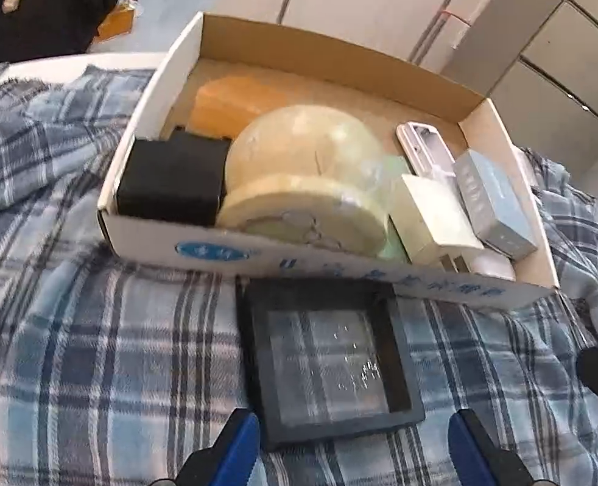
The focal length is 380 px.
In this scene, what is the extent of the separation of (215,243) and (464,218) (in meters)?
0.141

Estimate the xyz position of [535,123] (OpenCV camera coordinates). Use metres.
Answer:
(0.734, -0.431, 0.999)

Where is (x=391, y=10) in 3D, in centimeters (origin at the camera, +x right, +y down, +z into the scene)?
(30.5, -91.7, 120.8)

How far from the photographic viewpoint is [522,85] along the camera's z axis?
0.916m

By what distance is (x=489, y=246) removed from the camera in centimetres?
21.0

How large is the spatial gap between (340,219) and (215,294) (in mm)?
64

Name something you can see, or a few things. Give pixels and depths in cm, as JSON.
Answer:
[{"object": "cardboard box", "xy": [208, 258], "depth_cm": 15.6}, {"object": "black block", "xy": [168, 185], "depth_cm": 13.3}, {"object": "flat black square case", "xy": [330, 365], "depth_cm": 16.2}, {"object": "grey-blue box", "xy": [494, 200], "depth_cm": 19.7}, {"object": "orange case", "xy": [226, 100], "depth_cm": 19.1}, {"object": "pale round tape roll", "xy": [306, 176], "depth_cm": 12.5}]

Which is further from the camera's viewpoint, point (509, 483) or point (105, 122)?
point (105, 122)

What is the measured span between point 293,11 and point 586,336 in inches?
57.02

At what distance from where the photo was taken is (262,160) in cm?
13.1

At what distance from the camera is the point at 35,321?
0.422ft

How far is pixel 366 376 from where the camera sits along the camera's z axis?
16.3cm

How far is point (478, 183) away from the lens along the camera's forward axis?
207mm

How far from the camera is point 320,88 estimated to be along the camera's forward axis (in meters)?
0.274

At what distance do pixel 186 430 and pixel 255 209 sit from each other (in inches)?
3.48

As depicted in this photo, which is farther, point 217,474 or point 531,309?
point 531,309

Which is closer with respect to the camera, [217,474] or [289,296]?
[217,474]

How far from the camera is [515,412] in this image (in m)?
0.169
